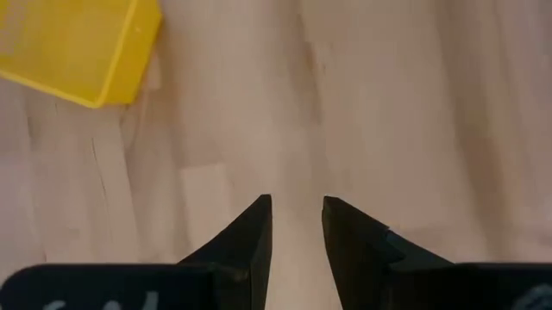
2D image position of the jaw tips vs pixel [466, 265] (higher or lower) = higher
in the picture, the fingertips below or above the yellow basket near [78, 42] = below
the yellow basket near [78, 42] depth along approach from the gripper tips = 0.188 metres
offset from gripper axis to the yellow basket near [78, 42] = 0.197 metres left, then 0.065 metres up
